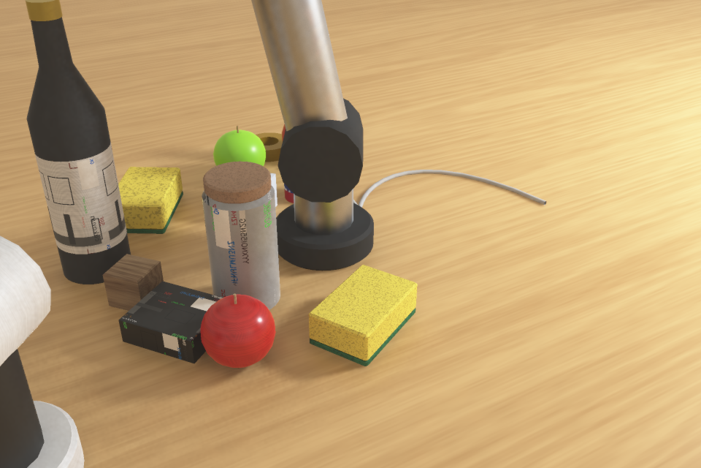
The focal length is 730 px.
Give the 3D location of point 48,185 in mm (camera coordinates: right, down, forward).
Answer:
(-312, -50, 756)

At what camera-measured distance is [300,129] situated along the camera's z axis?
29.90 inches

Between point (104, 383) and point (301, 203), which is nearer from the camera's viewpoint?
point (104, 383)

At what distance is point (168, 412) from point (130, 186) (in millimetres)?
375

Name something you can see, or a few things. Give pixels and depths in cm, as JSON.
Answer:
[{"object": "box", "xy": [169, 321], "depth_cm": 71.1}]

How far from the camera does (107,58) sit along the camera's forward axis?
1499mm

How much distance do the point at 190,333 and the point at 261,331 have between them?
76 millimetres

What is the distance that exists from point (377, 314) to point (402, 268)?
0.483ft

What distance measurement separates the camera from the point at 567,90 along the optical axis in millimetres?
1349

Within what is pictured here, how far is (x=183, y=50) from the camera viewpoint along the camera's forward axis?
155.1cm

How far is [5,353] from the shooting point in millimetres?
493

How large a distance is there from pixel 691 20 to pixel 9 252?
68.17 inches

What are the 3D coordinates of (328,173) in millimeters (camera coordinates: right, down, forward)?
(-23, -64, 781)

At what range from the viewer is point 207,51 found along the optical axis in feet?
5.062

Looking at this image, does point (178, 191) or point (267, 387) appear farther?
point (178, 191)

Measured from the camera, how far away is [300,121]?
0.768m

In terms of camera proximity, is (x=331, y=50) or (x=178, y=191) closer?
(x=331, y=50)

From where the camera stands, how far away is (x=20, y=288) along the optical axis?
502 millimetres
